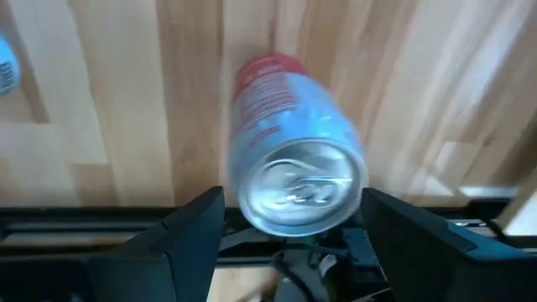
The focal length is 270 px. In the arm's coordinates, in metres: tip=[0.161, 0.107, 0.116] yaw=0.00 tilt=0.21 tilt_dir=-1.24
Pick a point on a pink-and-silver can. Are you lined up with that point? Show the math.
Pink-and-silver can: pixel (294, 147)
Where the gripper would land: (295, 177)
Offset right in the image ≈ -0.001 m
Offset up in the image ≈ 0.015 m
Image right, in the arm's axes = (cos(yaw), sin(yaw)) = (cos(0.00), sin(0.00)) = (1.000, 0.000)
Image up, in the arm's axes = (-sin(yaw), cos(yaw)) = (0.000, 1.000)
Move = offset right * image right + offset up * image up = -0.001 * (1.000, 0.000) + 0.015 * (0.000, 1.000) = (-0.001, 0.015) m
New position = tip + move = (0.161, 0.107) + (-0.001, 0.015) = (0.160, 0.122) m
Length of the move = sqrt((-0.001)^2 + 0.015^2) = 0.015 m
Lined up (within 0.02 m)? 0.015 < 0.02, so yes
